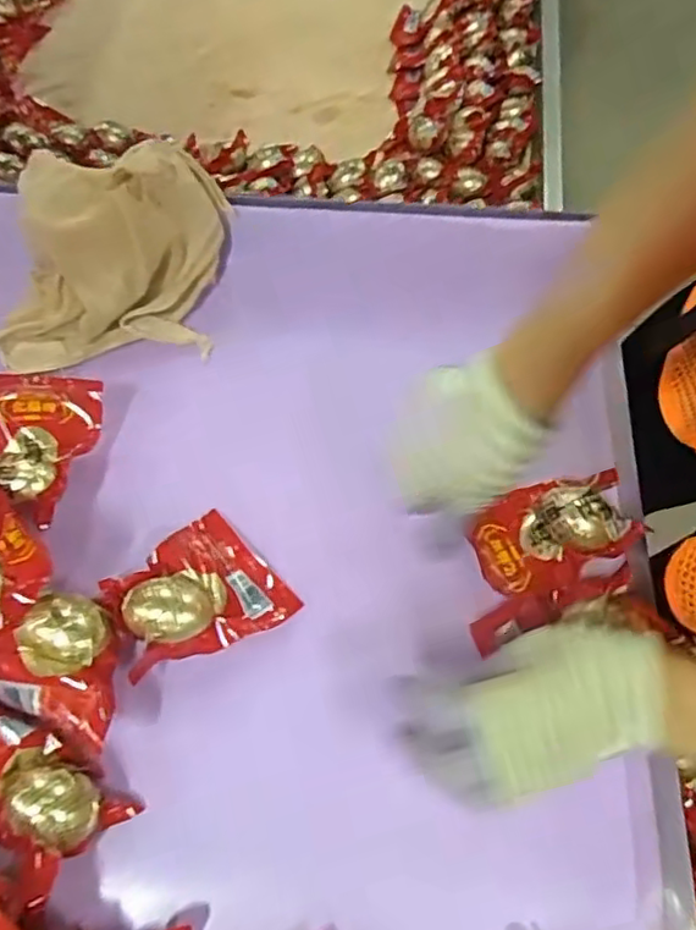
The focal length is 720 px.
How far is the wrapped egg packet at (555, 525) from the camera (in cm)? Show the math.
Edges: (469, 543), (617, 475)
Physical size ≈ 11.5 cm
Apparent size = √((617 − 469)² + (543 − 475)²) = 163 px
Distance from the camera = focal length × physical size ÷ apparent size = 720 × 11.5 ÷ 163 = 50.8 cm
